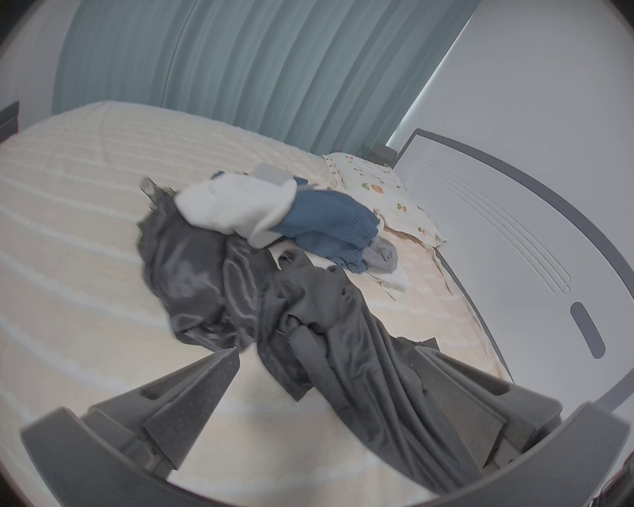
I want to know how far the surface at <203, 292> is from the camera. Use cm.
17.7 cm

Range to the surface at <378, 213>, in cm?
58.8 cm

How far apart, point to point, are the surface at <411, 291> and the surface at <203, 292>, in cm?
42.5 cm

